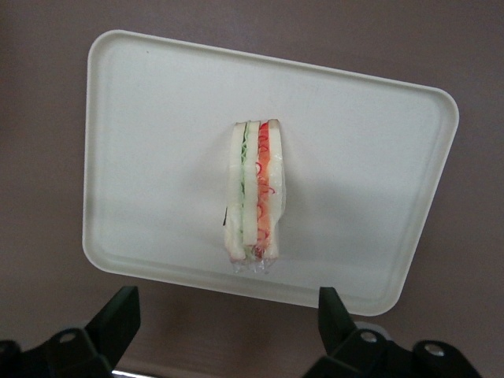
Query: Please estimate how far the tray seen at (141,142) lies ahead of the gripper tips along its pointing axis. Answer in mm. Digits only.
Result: 185
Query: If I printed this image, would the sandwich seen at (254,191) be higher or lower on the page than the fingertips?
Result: higher
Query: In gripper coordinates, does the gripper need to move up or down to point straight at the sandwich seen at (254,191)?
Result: up
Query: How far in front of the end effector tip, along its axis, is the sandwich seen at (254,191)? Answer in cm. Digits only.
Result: 10.7
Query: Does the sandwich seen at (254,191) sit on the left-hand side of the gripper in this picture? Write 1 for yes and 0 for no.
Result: 0
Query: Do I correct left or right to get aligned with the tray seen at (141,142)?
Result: left
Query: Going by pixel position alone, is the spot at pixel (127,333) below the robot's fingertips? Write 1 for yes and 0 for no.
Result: 1
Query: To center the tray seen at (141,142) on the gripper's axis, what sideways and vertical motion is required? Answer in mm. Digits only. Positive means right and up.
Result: [-110, 79]
